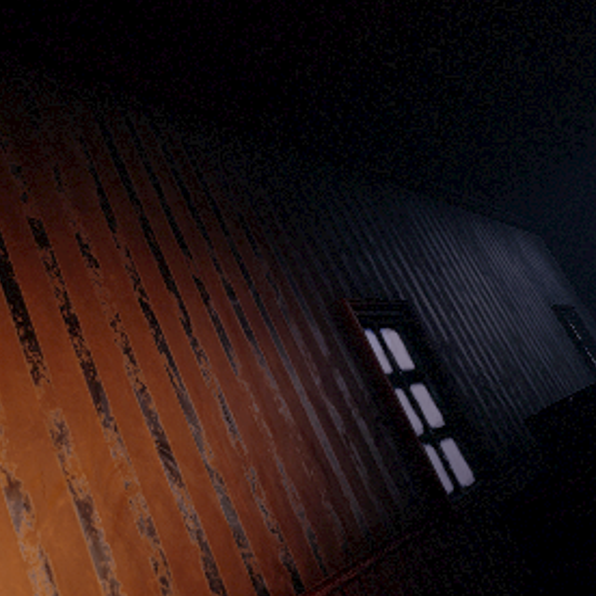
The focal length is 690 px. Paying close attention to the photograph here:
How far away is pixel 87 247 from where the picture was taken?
10.1ft

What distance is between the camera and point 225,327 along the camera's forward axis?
356 centimetres

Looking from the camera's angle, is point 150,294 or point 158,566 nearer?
point 158,566

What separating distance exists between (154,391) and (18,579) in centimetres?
97

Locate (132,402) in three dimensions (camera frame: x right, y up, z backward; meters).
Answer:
(-0.67, -0.42, -2.80)

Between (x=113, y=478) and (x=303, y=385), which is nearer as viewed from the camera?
(x=113, y=478)

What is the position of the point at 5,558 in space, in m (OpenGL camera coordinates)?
(-0.87, -0.77, -2.10)

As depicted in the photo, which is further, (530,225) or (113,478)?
(530,225)

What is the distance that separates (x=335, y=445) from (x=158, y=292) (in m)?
1.27

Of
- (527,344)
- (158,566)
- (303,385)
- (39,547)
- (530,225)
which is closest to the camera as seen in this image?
(39,547)

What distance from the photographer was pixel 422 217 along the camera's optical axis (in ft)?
23.8

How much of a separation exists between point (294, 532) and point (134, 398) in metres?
0.96

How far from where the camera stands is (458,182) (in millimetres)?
8484

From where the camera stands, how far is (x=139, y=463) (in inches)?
105

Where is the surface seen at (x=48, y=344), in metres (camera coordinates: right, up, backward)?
(-0.95, -0.17, -2.64)

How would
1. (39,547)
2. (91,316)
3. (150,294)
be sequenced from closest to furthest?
(39,547), (91,316), (150,294)

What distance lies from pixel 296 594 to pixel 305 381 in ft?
3.97

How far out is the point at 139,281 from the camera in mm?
3231

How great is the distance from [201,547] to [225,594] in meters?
0.19

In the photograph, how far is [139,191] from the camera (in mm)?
3619

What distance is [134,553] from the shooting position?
2442 mm

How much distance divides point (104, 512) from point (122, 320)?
0.87 metres

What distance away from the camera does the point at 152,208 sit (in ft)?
11.9
